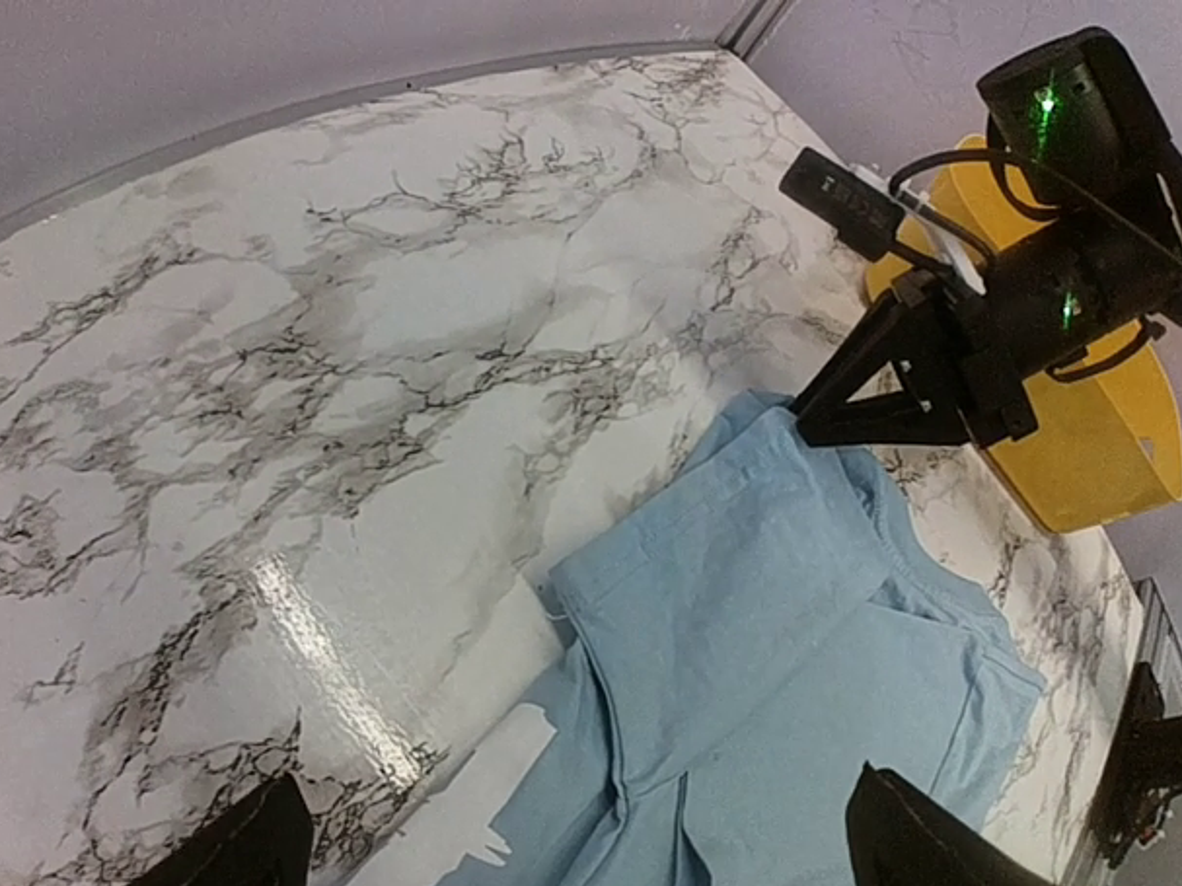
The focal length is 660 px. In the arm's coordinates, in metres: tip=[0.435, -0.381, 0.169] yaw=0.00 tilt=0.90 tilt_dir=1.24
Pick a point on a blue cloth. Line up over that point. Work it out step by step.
Blue cloth: pixel (775, 643)
Spot straight below the gripper: (423, 777)
Gap right in the image ≈ 0.156 m
Gap up in the image ≈ 0.056 m
Image right, in the arm's axes = (cos(yaw), sin(yaw)) = (cos(0.00), sin(0.00)) = (1.000, 0.000)
Image up, in the arm's axes = (-sin(yaw), cos(yaw)) = (0.000, 1.000)
Move = gap right × image right + gap up × image up = 0.156 × (1.000, 0.000) + 0.056 × (0.000, 1.000) = (0.156, 0.056) m
New position = tip + move = (0.435, -0.381) + (0.156, 0.056) = (0.591, -0.325) m
Distance to move = √(0.156² + 0.056²) = 0.166 m
Lined up already (within 0.02 m)? 0.166 ≥ 0.02, so no
